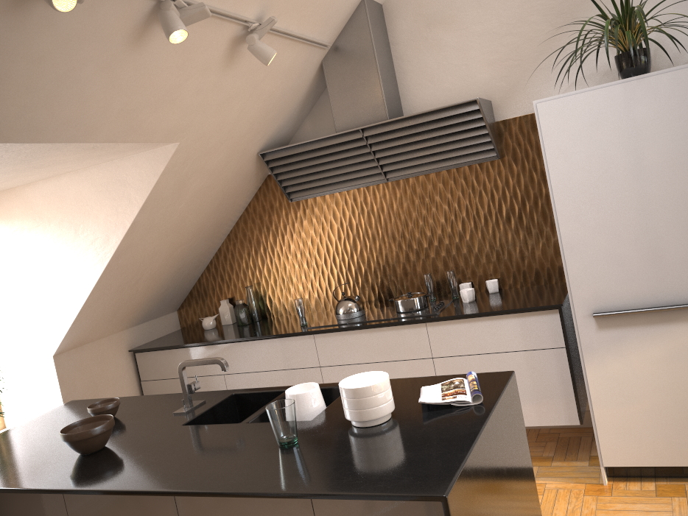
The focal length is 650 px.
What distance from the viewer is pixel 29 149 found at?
2.83 metres

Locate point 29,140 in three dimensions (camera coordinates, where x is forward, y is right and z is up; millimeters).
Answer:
(2684, -1303, 486)

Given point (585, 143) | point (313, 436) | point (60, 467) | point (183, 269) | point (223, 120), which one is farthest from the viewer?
point (183, 269)

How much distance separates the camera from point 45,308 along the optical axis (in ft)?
13.8

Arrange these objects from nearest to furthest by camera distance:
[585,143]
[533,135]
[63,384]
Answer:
[585,143] < [533,135] < [63,384]

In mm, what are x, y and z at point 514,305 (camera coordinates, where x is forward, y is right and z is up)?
(3711, 965, -266)

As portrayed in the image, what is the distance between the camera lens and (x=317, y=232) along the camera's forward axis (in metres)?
4.73

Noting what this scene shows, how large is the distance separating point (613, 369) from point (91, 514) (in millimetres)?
2503

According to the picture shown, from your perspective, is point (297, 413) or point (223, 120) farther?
point (223, 120)

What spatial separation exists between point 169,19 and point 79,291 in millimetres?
2081

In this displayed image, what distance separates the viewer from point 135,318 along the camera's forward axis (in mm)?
4835

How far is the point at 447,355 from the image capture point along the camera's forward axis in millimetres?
3838

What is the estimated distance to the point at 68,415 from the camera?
10.8 feet

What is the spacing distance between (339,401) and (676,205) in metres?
1.82

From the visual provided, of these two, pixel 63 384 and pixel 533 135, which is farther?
pixel 63 384

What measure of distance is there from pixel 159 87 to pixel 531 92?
7.30ft

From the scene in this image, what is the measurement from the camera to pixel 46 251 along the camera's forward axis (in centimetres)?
413

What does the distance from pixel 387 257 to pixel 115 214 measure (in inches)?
71.2

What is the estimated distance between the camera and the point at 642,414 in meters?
3.27

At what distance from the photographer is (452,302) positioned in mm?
4172

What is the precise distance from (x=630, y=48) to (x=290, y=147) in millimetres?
2172

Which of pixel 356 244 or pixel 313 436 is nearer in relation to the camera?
pixel 313 436

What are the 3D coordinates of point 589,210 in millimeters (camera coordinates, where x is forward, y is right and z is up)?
(3213, 1210, 233)
